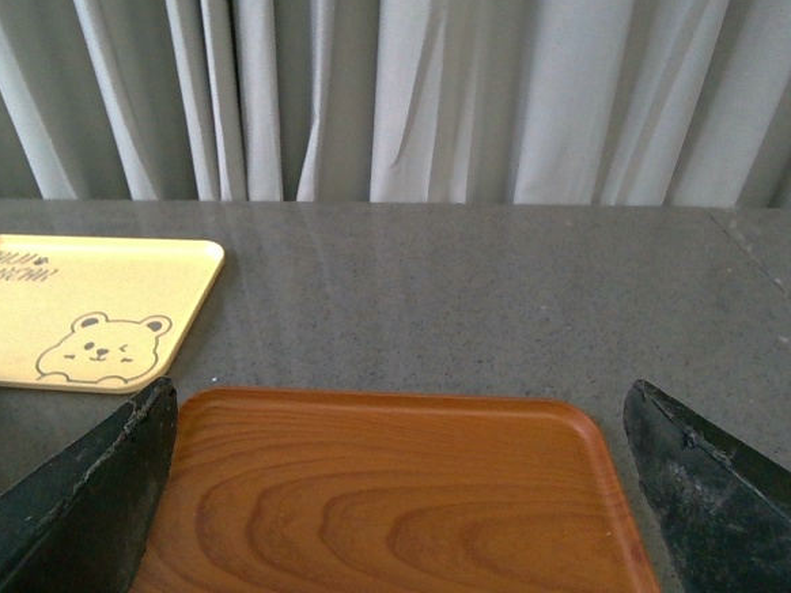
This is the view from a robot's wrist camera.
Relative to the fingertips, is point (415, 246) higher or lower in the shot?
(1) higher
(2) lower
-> (1) higher
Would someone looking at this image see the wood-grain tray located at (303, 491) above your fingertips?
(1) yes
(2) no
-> (2) no
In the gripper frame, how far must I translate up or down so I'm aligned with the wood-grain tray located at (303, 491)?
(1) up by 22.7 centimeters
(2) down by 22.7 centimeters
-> (2) down by 22.7 centimeters
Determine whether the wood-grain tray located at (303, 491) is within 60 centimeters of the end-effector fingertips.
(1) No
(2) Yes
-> (2) Yes
